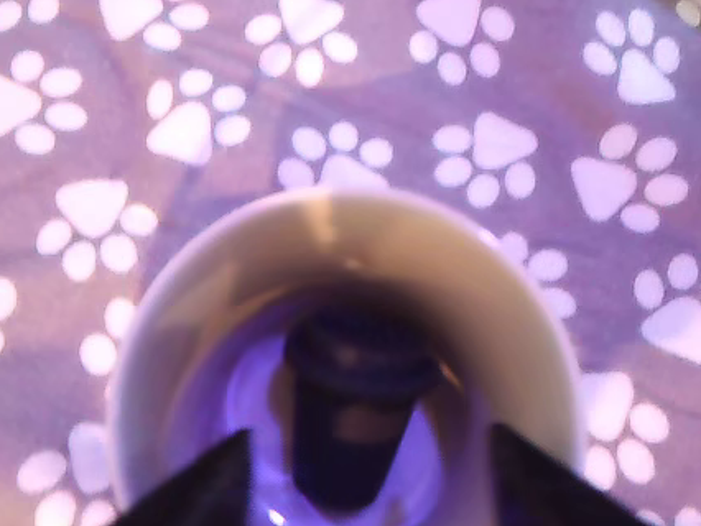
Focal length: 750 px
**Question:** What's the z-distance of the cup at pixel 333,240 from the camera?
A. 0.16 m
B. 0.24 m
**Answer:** A. 0.16 m

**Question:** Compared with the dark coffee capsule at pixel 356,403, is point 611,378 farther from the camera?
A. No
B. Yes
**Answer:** B. Yes

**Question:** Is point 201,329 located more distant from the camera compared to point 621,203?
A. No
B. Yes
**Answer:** A. No

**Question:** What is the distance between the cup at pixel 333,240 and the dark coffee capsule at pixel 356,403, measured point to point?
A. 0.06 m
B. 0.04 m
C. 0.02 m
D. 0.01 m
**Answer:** B. 0.04 m

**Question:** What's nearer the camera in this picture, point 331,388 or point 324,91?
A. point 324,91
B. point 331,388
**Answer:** B. point 331,388

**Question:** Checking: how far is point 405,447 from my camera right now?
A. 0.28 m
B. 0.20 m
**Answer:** B. 0.20 m

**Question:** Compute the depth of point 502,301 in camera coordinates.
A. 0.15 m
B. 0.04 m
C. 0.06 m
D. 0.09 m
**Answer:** A. 0.15 m

